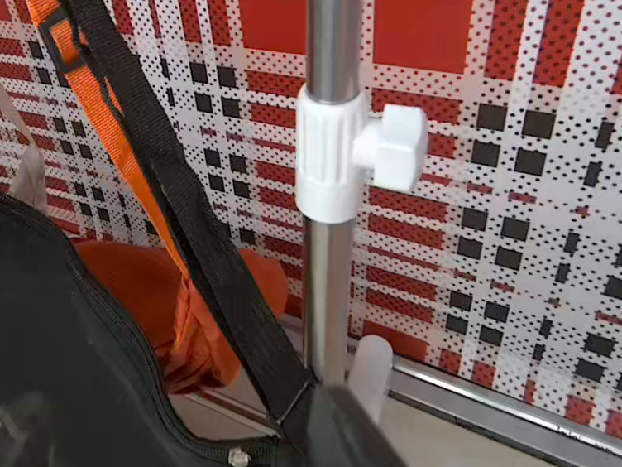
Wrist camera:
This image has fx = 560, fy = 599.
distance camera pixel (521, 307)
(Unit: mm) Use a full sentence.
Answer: In this image, the depth of pixel (521, 307) is roughly 582 mm.
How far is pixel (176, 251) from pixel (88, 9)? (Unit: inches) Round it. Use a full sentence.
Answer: Pixel (88, 9) lies at a distance from pixel (176, 251) of about 5 in.
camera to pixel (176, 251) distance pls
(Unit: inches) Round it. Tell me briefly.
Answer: Pixel (176, 251) lies at roughly 11 in from the camera.
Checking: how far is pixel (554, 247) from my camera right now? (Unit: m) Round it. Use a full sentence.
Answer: From where the picture was taken, pixel (554, 247) is about 0.52 m away.
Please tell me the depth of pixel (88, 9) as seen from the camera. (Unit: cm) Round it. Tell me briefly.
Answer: Pixel (88, 9) is at a depth of 21 cm.
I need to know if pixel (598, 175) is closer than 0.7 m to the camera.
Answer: Yes
